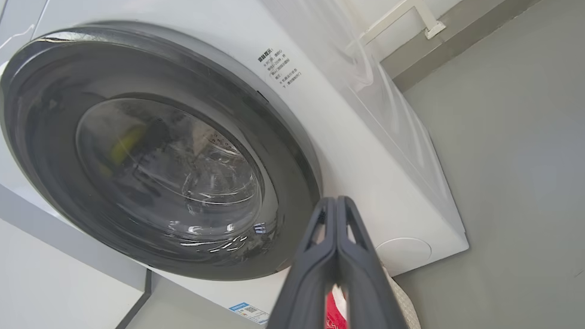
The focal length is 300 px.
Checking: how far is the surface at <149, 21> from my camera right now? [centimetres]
approx. 32.4 centimetres
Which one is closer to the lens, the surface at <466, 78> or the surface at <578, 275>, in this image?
the surface at <578, 275>
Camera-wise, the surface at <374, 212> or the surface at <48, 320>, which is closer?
the surface at <374, 212>
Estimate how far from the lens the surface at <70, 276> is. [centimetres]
approx. 128.3 centimetres
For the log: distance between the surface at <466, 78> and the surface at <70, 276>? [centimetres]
approx. 164.2 centimetres
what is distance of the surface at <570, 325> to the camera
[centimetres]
approx. 31.2 centimetres
